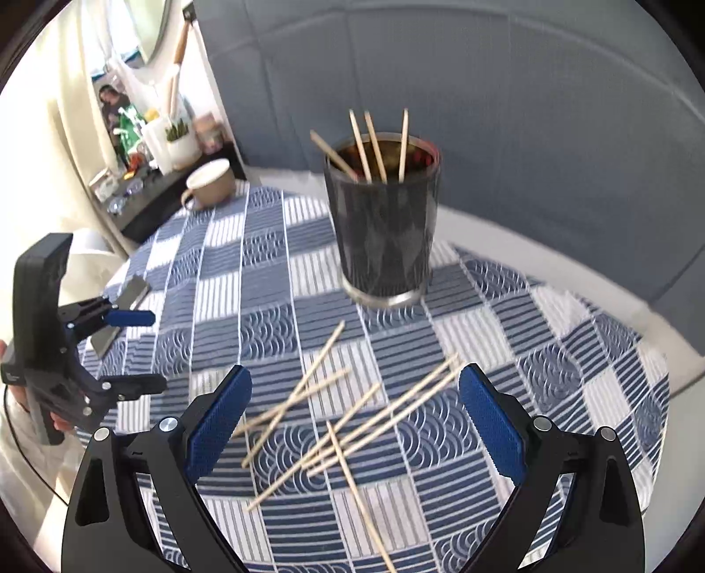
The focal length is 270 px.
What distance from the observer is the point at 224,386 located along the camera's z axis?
3.64 inches

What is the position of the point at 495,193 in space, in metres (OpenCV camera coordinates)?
(0.199, -0.139, 0.322)

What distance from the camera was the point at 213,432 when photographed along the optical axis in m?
0.075

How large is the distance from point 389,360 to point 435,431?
0.087 metres

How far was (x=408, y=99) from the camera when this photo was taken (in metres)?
0.287

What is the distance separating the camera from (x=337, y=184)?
0.673 feet

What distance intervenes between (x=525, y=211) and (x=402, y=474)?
1.170 ft

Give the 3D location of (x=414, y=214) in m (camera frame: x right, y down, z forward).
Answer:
(0.051, -0.065, 0.215)

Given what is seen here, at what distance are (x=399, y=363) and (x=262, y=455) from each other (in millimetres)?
170

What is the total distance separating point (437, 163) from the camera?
0.200m

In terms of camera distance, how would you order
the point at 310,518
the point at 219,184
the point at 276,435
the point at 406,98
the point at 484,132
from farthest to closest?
the point at 219,184
the point at 406,98
the point at 484,132
the point at 276,435
the point at 310,518

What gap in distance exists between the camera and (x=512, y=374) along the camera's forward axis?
0.244 m

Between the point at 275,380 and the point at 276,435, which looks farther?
the point at 275,380

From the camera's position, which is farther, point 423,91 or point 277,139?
point 277,139

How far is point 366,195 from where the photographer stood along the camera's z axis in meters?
0.198

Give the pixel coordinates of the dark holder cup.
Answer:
(384, 229)

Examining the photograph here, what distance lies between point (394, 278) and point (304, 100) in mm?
345

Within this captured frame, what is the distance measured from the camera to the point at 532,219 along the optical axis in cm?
31.2
